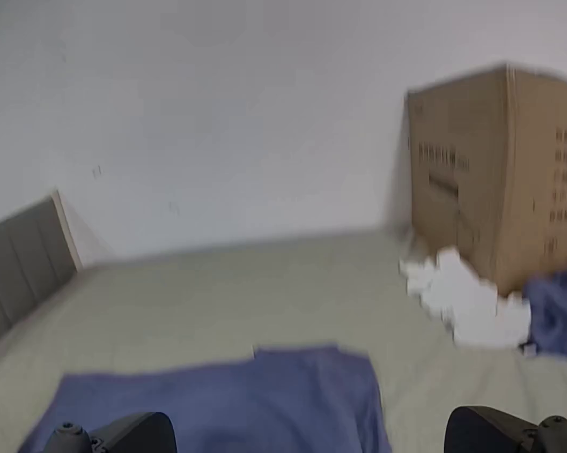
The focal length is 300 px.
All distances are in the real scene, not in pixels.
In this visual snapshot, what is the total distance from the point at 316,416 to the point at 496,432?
374 mm

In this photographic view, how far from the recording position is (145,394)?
1.519 ft

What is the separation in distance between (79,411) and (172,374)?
0.212 metres

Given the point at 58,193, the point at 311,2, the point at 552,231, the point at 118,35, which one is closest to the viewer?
the point at 552,231

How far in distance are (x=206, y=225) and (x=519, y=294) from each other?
1068mm

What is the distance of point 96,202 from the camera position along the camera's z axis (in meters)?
1.203

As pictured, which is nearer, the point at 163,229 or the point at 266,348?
the point at 266,348

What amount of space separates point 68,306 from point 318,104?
1.110 metres

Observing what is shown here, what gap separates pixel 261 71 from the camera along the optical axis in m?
1.008

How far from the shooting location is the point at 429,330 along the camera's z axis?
1.703 feet

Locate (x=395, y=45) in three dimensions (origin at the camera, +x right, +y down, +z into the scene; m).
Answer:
(0.376, -0.663, 0.931)

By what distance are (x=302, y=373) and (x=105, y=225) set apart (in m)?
1.173

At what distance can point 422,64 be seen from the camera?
94.2cm

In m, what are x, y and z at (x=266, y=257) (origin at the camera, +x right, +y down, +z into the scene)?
(-0.056, 0.098, 0.989)

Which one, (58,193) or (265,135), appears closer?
(265,135)

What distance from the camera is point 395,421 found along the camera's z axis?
1.137 feet

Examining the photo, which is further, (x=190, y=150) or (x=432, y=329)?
(x=190, y=150)

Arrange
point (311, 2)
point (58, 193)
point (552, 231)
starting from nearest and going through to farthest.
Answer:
point (552, 231), point (311, 2), point (58, 193)

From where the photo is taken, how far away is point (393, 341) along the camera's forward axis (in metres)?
0.511

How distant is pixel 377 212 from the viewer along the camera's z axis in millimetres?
1126

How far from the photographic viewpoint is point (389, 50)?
94.1 centimetres

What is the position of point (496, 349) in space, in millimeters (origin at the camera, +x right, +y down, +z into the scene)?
(382, 212, 425)

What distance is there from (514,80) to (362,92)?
2.114 ft
